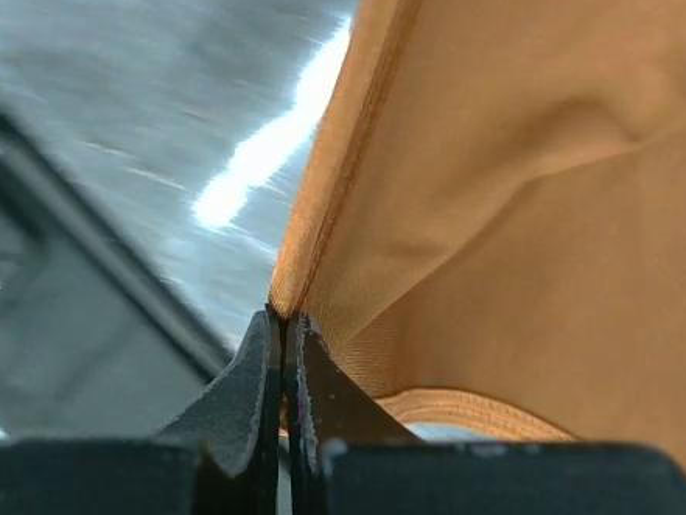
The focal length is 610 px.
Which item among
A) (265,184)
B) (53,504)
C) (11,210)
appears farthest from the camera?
(11,210)

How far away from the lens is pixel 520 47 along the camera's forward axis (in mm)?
183

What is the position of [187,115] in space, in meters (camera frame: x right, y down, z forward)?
(-0.064, -0.058, 0.243)

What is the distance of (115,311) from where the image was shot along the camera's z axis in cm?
27.4

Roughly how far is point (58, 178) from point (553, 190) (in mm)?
208

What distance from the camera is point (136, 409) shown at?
283mm

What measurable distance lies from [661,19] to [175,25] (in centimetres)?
16.9

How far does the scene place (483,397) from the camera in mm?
215

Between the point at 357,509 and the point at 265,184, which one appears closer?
the point at 357,509

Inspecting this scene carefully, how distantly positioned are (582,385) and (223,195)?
15.1cm

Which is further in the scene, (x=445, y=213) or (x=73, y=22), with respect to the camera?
(x=73, y=22)

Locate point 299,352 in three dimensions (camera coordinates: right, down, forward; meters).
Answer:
(-0.008, 0.018, 0.116)

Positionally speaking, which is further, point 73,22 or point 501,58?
point 73,22

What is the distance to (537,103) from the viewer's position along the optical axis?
187 mm

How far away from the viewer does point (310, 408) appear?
89 millimetres

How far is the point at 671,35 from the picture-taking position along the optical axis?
179 mm

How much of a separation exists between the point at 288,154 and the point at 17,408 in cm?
19.7

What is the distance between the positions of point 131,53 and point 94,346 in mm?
136

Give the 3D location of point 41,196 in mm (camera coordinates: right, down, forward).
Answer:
(-140, -28, 270)

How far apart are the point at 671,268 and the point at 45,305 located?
0.853 ft

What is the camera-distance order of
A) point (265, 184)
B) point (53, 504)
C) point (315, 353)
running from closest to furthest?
1. point (53, 504)
2. point (315, 353)
3. point (265, 184)

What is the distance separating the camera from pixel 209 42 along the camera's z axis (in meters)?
0.233

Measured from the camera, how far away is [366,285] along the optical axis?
0.607 ft
